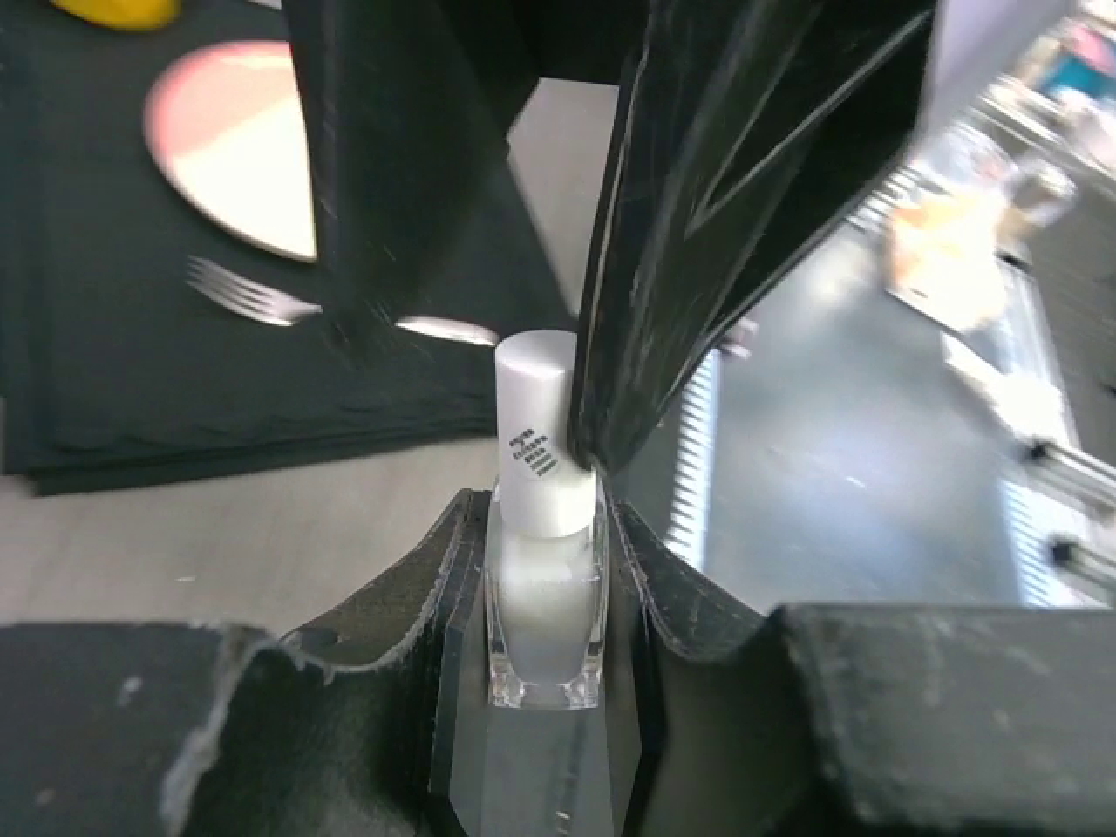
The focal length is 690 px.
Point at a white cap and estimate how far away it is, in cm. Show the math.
Position in the image: (548, 497)
Opposite edges: (541, 330), (549, 536)
Span in pixels = √((549 − 541)² + (536 − 330)²) = 206 px
Real span ≈ 3.2 cm
Distance from the camera = focal length × real span ÷ span in pixels = 690 × 3.2 ÷ 206 = 10.7 cm
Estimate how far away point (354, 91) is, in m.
0.096
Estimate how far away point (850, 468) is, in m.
0.592
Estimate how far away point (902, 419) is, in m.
0.652
